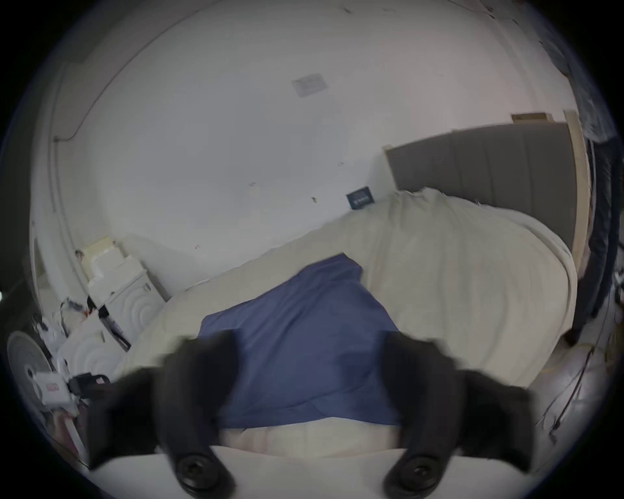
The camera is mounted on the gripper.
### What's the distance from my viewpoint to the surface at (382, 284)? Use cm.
45.8 cm

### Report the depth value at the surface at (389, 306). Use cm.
38.5 cm

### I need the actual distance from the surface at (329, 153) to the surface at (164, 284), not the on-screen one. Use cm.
181.6 cm

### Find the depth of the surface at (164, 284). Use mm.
1365 mm

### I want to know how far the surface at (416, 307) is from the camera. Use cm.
34.3 cm

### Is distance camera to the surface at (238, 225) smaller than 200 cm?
yes

